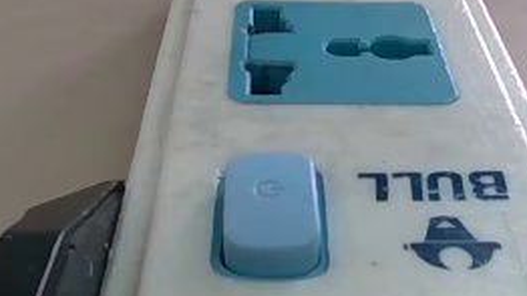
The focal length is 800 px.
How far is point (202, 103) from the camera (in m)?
0.117
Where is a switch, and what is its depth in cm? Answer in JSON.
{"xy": [272, 196], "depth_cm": 9.2}
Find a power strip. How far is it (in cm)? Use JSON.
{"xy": [361, 292], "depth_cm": 8.5}
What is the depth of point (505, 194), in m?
0.098
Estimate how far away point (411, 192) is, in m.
0.098
